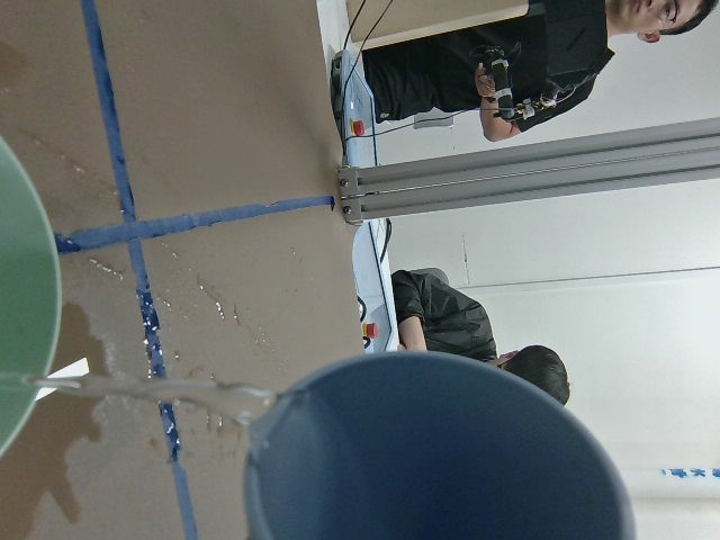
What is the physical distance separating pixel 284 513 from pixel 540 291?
2482 millimetres

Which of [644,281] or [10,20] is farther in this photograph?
[644,281]

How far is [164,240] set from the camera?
0.298 metres

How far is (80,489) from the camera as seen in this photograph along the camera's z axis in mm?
225

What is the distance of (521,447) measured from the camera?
6.26 inches

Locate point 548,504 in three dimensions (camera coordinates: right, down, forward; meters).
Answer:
(0.054, 0.069, 0.151)

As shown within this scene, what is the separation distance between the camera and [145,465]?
26.7 centimetres

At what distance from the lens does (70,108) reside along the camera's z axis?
9.38 inches

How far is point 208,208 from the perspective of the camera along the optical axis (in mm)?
345

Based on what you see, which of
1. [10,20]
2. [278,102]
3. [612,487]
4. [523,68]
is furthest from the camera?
[523,68]

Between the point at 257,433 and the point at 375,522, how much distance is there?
0.054m

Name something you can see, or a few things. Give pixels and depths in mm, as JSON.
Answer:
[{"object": "bowl", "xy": [21, 304], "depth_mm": 166}]

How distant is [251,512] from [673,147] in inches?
22.09

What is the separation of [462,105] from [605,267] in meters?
1.234

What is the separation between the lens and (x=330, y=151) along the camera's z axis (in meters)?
0.611

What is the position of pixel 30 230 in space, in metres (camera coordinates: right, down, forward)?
(-0.105, -0.012, 0.165)

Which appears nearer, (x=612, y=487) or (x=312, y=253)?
(x=612, y=487)

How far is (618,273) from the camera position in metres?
2.378
